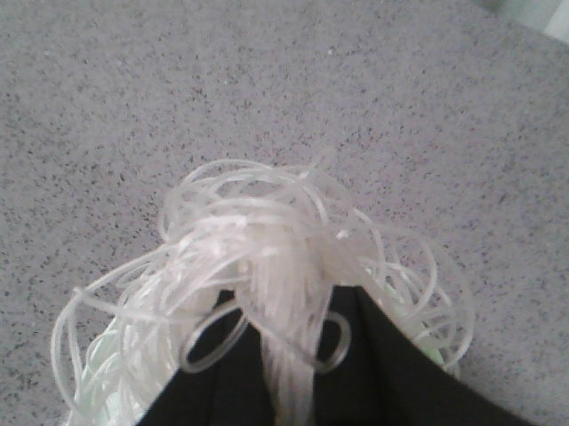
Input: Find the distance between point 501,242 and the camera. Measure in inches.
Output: Approximately 11.1 inches.
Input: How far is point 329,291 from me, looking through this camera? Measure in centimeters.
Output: Point 329,291 sits about 10.0 centimeters away.
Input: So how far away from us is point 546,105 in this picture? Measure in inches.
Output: 13.7 inches.
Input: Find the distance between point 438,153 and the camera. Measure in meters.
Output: 0.321 meters from the camera.
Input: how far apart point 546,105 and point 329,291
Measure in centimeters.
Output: Around 33.0 centimeters, point to point.
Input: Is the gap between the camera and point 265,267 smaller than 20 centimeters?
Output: Yes.
